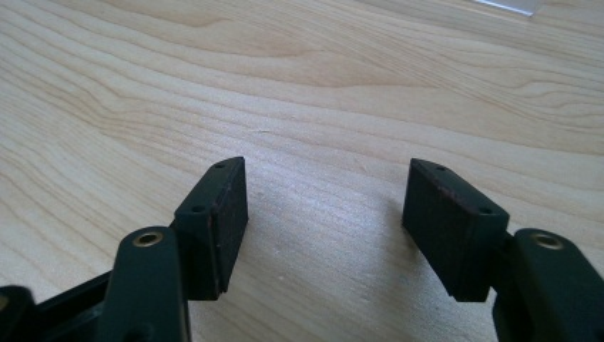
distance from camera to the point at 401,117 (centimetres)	13
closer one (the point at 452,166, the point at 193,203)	point at 193,203
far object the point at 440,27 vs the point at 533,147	point at 440,27
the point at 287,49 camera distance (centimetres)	15
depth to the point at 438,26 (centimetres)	16
